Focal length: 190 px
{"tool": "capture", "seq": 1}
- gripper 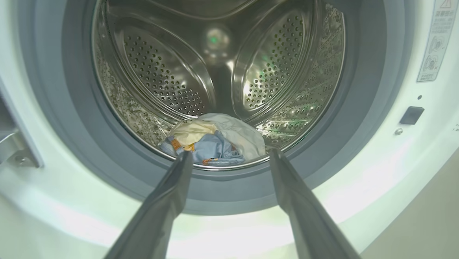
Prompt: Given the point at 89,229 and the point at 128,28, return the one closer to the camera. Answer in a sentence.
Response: When the point at 89,229 and the point at 128,28 are compared by distance to the camera, the closer is the point at 89,229.

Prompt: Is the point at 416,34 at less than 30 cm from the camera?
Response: Yes.

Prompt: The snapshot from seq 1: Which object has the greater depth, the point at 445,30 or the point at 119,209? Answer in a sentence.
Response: Looking at the point at 445,30 and the point at 119,209, the one further back is the point at 119,209.

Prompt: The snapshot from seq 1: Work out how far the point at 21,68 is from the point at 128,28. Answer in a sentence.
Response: The distance of the point at 21,68 from the point at 128,28 is about 29.3 cm.

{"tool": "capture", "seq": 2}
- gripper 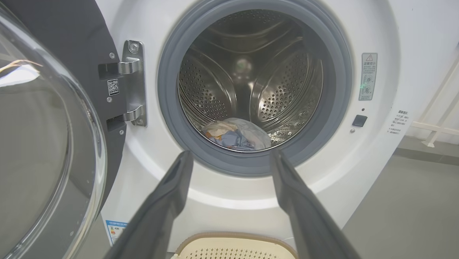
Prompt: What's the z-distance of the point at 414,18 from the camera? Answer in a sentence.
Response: From the lens, the point at 414,18 is about 23.1 cm away.

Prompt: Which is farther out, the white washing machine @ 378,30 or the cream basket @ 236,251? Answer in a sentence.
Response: Comparing how far the white washing machine @ 378,30 and the cream basket @ 236,251 are from the camera, the farther is the cream basket.

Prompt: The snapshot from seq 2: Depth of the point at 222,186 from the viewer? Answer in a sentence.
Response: The distance between the lens and the point at 222,186 is 40.5 cm.

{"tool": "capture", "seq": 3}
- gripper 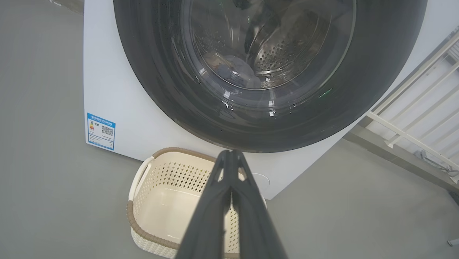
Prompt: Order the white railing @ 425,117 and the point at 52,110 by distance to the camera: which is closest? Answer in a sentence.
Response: The white railing @ 425,117 and the point at 52,110 differ in depth, and the closer of them is the point at 52,110.

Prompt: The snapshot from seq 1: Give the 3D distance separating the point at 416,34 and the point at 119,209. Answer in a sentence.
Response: The point at 416,34 and the point at 119,209 are 33.4 cm apart.

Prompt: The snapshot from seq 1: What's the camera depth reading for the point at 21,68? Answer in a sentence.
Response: Measured from the camera, the point at 21,68 is 11.9 cm away.

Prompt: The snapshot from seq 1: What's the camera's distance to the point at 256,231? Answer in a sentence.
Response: In camera coordinates, the point at 256,231 has a depth of 29.1 cm.

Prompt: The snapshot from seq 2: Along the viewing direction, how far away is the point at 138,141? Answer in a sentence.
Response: The range from the camera to the point at 138,141 is 34.2 cm.

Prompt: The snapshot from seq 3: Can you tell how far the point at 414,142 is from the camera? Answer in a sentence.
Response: The range from the camera to the point at 414,142 is 114.3 cm.

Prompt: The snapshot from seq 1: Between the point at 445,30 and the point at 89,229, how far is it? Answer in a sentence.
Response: The real-world distance between the point at 89,229 and the point at 445,30 is approximately 40.4 cm.

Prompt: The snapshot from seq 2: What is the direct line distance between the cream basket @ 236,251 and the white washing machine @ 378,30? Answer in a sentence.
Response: The Euclidean distance from the cream basket @ 236,251 to the white washing machine @ 378,30 measures 51.2 cm.

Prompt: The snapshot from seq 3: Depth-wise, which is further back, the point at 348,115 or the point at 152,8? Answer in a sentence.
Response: Of the point at 348,115 and the point at 152,8, the one sitting further away is the point at 348,115.

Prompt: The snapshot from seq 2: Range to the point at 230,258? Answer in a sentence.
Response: The camera sees the point at 230,258 at a depth of 47.0 cm.

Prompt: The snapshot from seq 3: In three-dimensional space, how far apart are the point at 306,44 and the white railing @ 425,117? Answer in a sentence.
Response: A string stretched from the point at 306,44 to the white railing @ 425,117 would measure 123.6 cm.

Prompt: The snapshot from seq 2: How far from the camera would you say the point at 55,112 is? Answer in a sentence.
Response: The point at 55,112 sits 17.6 cm from the camera.

